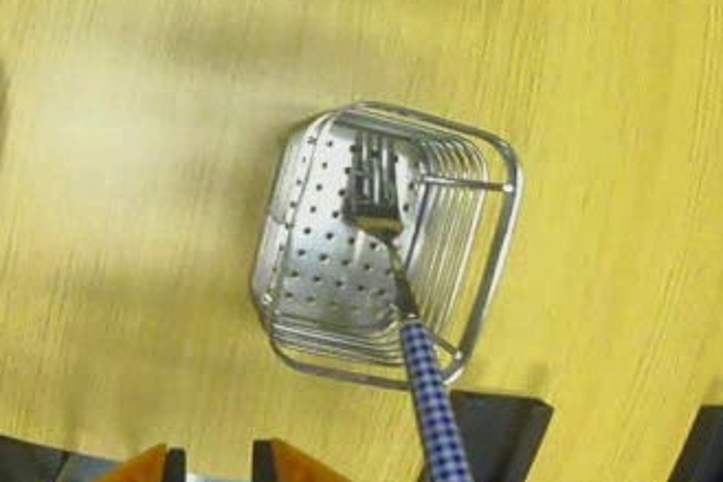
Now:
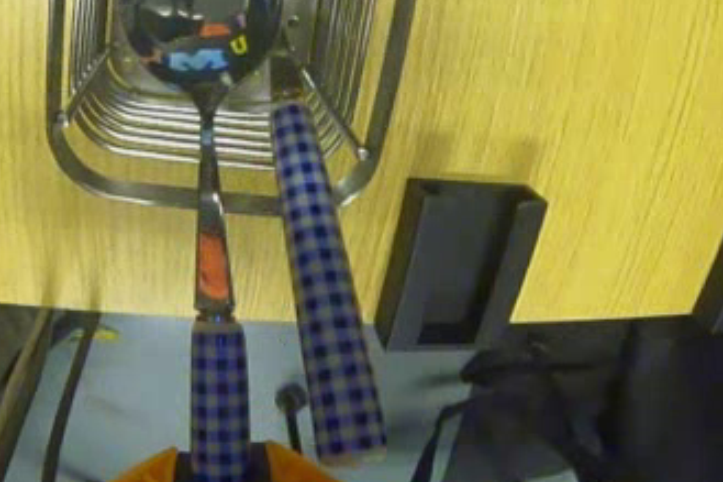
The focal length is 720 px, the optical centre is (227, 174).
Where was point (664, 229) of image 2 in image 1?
[641, 431]
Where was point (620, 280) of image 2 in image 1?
[606, 468]
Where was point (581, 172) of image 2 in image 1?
[580, 388]
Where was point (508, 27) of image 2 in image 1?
[536, 275]
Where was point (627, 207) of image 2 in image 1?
[613, 414]
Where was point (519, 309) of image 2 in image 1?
out of view
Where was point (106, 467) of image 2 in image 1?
out of view
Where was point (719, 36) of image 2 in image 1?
[691, 280]
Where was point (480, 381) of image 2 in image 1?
out of view
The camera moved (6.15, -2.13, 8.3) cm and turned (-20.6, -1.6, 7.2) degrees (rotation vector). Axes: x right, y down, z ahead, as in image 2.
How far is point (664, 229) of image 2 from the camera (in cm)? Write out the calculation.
In image 1: (641, 431)
Lens distortion: too large to triangulate
Estimated depth ≈ 29.9 cm
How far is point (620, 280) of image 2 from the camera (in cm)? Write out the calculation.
In image 1: (606, 468)
Lens distortion: too large to triangulate
Estimated depth ≈ 30.9 cm
